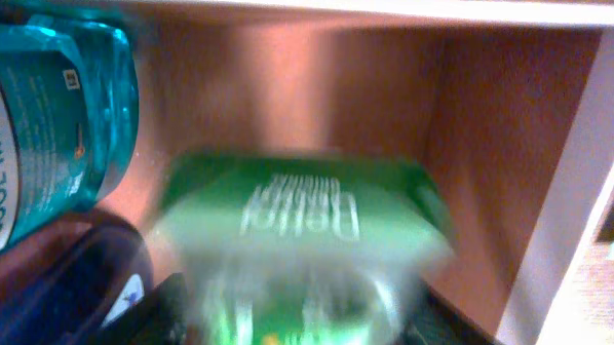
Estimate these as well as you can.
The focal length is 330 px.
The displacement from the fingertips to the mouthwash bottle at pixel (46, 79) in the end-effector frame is 7.1 centimetres left, 5.4 centimetres up and 2.9 centimetres forward.
